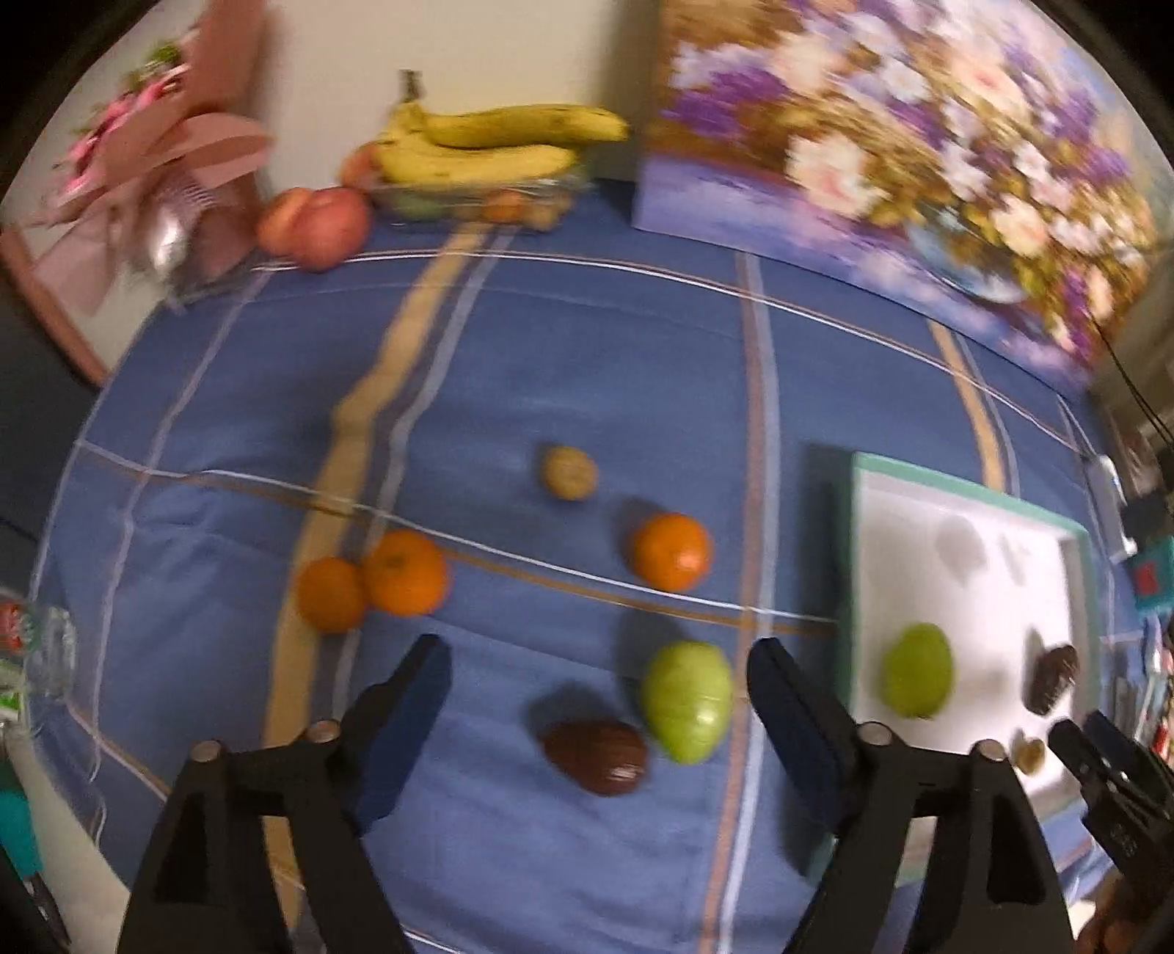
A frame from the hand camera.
Judged by actual dimensions rather than image size, the smaller of the small brown fruit near [568, 472] and the green fruit near [688, 701] is the small brown fruit.
The red apple is placed, relative to the dark brown avocado, to the left in this shot.
The red apple, when compared with the green fruit near [688, 701] in the photo, sits on the left.
